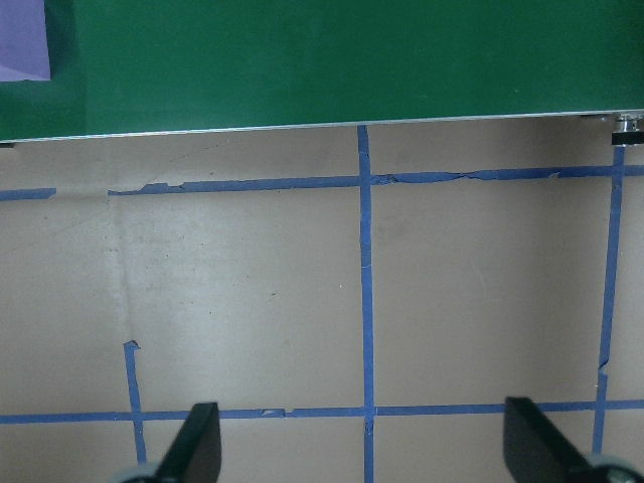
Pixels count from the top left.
**Say the depth of point column 476, row 152. A rough figure will do. Reply in plain English.**
The scene depth at point column 476, row 152 is 44 cm.

**Need depth of point column 250, row 138 from the camera. A rough figure will do. Reply in plain English.**
The range from the camera to point column 250, row 138 is 45 cm.

**Compute the norm of the vector from point column 335, row 369 to point column 451, row 236. A rough figure will do. Reply in plain English.**
A string stretched from point column 335, row 369 to point column 451, row 236 would measure 18 cm.

